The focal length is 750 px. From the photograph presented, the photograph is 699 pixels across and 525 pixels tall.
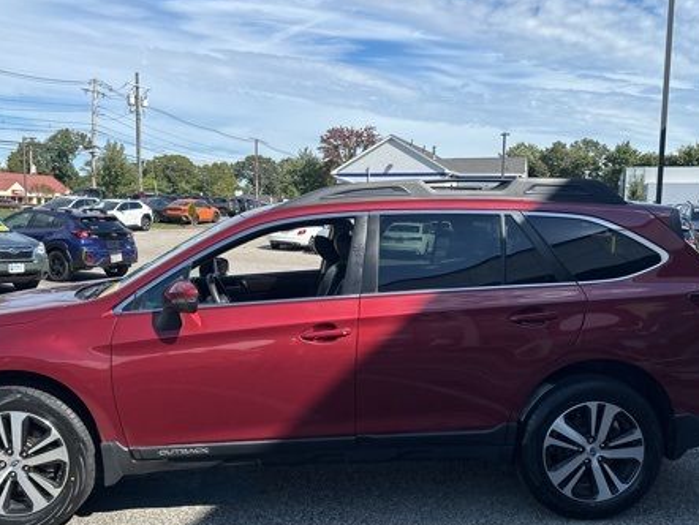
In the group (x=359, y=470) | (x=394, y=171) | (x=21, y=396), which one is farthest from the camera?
(x=394, y=171)

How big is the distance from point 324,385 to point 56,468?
56.6 inches

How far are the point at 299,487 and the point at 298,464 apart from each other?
0.56 metres

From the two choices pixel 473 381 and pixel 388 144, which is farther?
pixel 388 144

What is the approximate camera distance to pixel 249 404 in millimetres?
3777

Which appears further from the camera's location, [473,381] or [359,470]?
[359,470]

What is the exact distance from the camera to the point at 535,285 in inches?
159

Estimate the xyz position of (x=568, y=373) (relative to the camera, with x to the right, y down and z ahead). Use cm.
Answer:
(117, 60, 406)

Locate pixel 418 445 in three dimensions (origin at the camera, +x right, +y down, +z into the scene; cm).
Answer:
(36, 96, 393)

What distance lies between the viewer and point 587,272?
4116 mm

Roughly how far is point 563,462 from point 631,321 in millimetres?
824

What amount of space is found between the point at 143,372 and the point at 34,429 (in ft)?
2.09

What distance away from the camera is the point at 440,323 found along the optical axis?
3.89 metres

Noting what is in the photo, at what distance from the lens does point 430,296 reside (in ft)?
13.0

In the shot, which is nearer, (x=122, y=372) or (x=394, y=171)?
(x=122, y=372)

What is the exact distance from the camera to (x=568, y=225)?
4202 mm

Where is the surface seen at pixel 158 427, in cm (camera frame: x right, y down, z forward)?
(-97, 84, 375)

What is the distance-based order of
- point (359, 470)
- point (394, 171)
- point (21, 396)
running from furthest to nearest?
point (394, 171)
point (359, 470)
point (21, 396)

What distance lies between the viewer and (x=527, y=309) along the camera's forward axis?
3.96 metres

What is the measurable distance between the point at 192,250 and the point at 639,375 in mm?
2501

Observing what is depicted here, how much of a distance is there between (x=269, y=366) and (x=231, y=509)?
926 mm

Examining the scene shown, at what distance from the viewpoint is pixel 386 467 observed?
480cm

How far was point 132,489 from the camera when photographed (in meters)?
4.34
